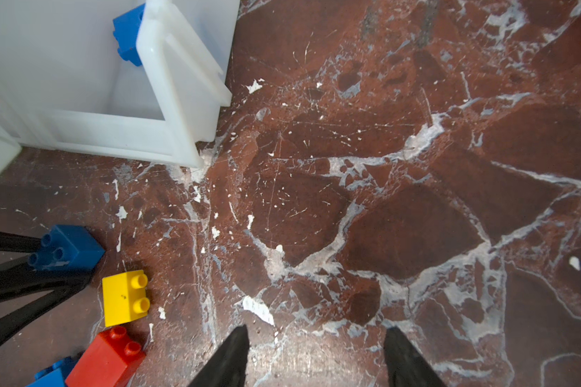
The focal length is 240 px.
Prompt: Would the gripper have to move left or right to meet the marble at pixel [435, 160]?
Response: Right, judging by the image.

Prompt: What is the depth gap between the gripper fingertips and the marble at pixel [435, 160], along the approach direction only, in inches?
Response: 3.8 in from the fingertips.

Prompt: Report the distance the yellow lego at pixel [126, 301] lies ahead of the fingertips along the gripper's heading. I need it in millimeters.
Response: The yellow lego at pixel [126, 301]: 55 mm.

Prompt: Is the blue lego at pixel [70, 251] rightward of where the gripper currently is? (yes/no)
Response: No.

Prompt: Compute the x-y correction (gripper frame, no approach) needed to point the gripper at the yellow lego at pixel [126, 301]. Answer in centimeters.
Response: Move 13.3 cm left and 4.4 cm down.

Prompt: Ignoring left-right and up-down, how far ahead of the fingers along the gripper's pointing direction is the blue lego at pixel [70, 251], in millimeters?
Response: I'd say 74 mm.

